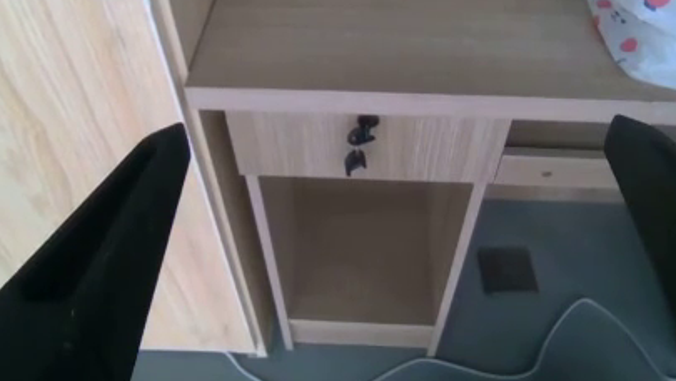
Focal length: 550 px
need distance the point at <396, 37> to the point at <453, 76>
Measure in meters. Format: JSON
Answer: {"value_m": 0.077}
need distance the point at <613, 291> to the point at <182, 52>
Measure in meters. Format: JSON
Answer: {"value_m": 0.993}
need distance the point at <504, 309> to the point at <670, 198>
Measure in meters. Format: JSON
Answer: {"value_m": 1.050}
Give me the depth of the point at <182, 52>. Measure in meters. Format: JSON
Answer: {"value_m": 0.500}
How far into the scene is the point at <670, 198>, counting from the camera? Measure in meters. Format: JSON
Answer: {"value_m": 0.104}
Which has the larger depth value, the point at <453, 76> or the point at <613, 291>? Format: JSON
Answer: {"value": "point at <613, 291>"}
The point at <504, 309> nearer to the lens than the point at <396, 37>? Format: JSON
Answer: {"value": false}
